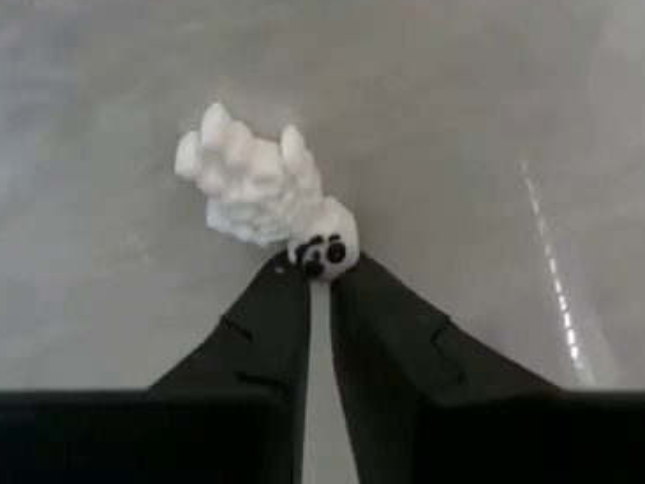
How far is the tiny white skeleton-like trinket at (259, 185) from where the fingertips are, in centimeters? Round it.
around 4 cm

